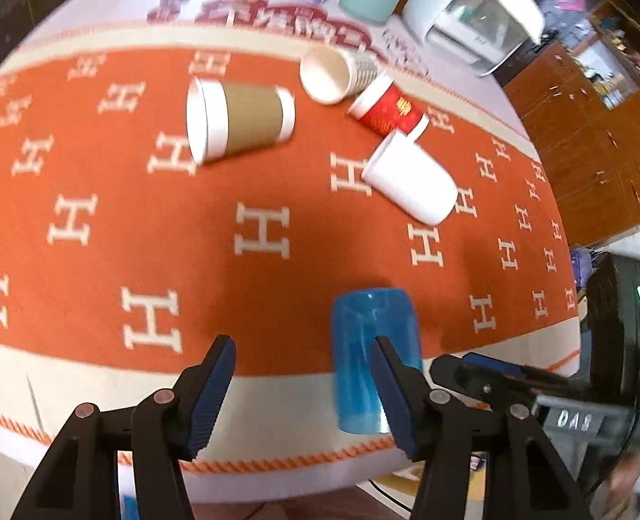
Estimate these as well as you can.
Q1. Estimate how far from the lens pixel x=124, y=344 is. Reply in plain English.
A1. Pixel x=124, y=344 sits about 0.176 m away.

Q2. Report the depth value at pixel x=268, y=354. Reply in plain English.
A2. Looks like 0.215 m.

Q3. Need the closer of pixel x=489, y=430 and pixel x=282, y=316 to the camera. Reply in plain English.
A3. The closer one is pixel x=489, y=430.

Q4. Please verify whether the lens is less than 0.3 m from pixel x=94, y=179.
A4. yes

Q5. Is pixel x=433, y=172 at less than 0.4 m from the camera?
A5. yes

Q6. In the actual world, pixel x=282, y=316 is how far from pixel x=362, y=168? Reply in plain English.
A6. 0.182 m or so.

Q7. How far does pixel x=362, y=168 lie from the point of view of this shot? Reply in plain English.
A7. Pixel x=362, y=168 sits about 0.304 m away.

